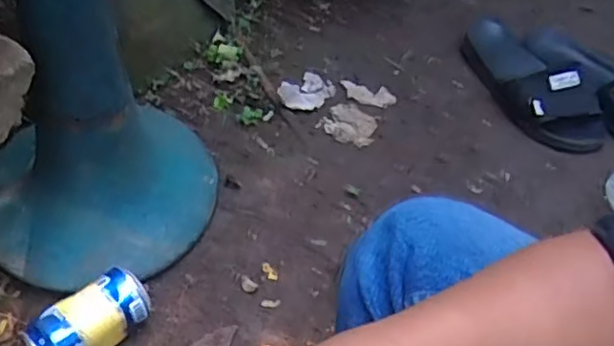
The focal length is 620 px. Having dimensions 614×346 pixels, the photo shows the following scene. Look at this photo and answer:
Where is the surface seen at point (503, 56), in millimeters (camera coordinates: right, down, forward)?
(316, -186, 1025)

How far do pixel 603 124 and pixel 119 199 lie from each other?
663 millimetres

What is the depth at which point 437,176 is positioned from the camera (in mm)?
846

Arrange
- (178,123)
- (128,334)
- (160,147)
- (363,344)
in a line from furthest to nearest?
(178,123), (160,147), (128,334), (363,344)

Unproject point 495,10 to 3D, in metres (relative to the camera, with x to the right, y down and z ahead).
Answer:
(0.335, -0.288, 1.138)

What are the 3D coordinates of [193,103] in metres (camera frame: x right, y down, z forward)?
(-0.158, -0.096, 0.857)

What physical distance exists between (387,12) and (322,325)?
63.1 cm

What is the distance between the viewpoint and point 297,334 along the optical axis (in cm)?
65.3

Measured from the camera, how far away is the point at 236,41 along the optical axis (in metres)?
0.921

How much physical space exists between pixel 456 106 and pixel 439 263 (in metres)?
0.516

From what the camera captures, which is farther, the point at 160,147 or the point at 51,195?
the point at 160,147

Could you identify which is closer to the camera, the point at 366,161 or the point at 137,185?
the point at 137,185

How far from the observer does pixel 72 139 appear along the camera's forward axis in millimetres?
624

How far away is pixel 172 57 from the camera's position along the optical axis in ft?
2.829

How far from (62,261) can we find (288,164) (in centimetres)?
30.3

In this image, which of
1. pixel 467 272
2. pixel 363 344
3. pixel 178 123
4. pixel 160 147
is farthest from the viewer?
pixel 178 123

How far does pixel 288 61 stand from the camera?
0.937 m

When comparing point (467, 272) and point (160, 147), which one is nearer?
point (467, 272)

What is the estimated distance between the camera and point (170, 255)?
675mm

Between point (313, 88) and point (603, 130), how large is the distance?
1.335ft

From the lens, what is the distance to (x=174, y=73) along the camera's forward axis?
2.844ft

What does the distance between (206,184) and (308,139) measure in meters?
0.168

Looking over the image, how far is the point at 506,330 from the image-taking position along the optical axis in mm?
323
